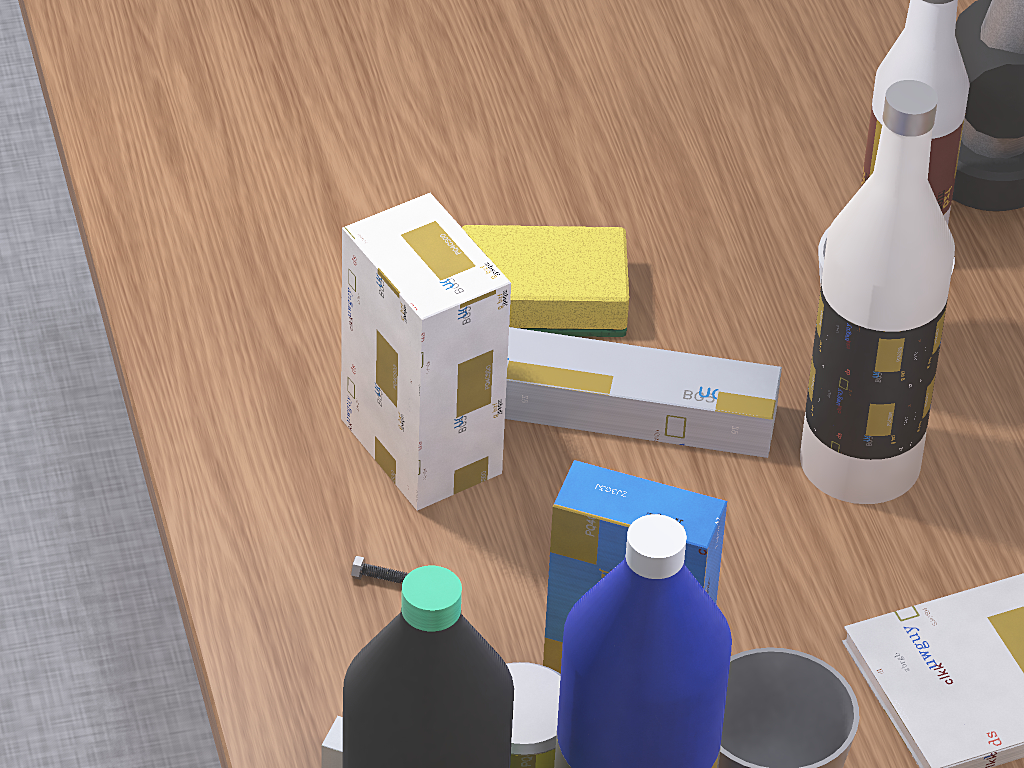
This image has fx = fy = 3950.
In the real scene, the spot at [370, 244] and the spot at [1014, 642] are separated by 0.45 metres, point to point.
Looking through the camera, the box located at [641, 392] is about 2.46 metres away.
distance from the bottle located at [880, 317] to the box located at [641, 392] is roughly 0.19 metres
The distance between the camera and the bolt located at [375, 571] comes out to 2.38 metres.
